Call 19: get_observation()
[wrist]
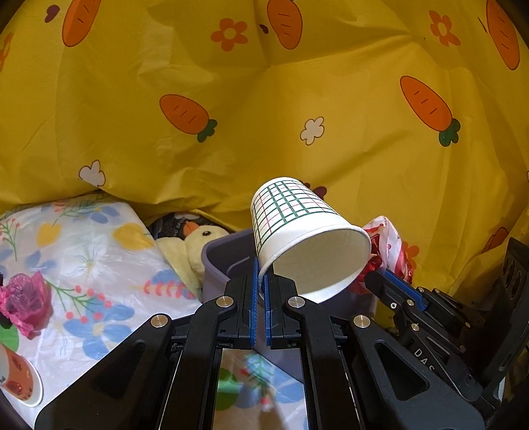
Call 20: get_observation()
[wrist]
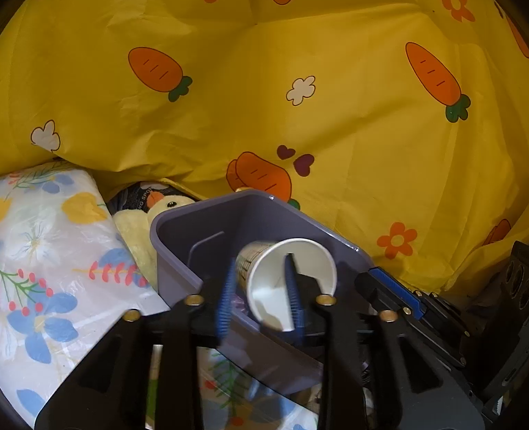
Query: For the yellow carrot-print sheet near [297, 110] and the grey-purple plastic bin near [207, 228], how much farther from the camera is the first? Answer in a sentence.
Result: The range offset of the yellow carrot-print sheet near [297, 110] beyond the grey-purple plastic bin near [207, 228] is 9.2 cm.
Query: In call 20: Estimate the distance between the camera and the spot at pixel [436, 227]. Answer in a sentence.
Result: The z-distance from the camera to the spot at pixel [436, 227] is 30.3 cm.
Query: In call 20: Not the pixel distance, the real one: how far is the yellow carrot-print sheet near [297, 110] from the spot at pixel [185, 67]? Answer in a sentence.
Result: Going straight from the yellow carrot-print sheet near [297, 110] to the spot at pixel [185, 67] covers 25.9 cm.
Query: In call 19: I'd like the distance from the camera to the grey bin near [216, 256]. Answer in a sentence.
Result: Seen from the camera, the grey bin near [216, 256] lies at a depth of 29.2 cm.
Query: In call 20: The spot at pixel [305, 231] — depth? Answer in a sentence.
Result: From the lens, the spot at pixel [305, 231] is about 33.6 cm away.
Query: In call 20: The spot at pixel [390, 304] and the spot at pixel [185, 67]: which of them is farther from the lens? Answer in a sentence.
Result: Ranking the spot at pixel [390, 304] and the spot at pixel [185, 67] by depth, the farther comes out as the spot at pixel [185, 67].
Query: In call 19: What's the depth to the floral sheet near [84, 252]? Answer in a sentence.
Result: The depth at the floral sheet near [84, 252] is 23.9 cm.
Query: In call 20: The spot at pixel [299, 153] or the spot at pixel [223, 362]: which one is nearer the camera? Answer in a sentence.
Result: Weighing the spot at pixel [299, 153] against the spot at pixel [223, 362] for camera distance, the nearer is the spot at pixel [223, 362].
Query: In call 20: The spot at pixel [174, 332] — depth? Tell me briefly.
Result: The depth of the spot at pixel [174, 332] is 5.9 cm.
